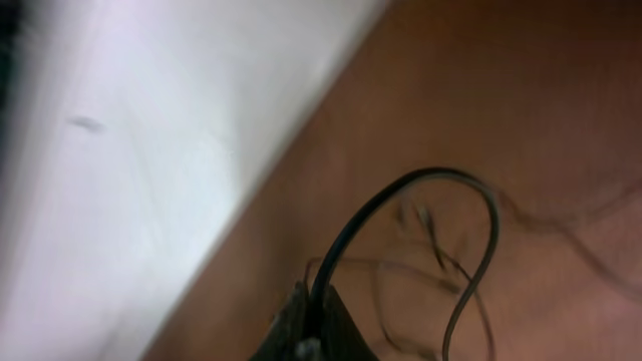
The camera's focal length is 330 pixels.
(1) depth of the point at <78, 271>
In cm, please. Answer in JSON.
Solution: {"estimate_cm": 61.0}
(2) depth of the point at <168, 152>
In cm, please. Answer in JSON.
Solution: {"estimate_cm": 53.4}
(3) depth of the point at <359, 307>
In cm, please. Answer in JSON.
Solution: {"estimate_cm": 53.1}
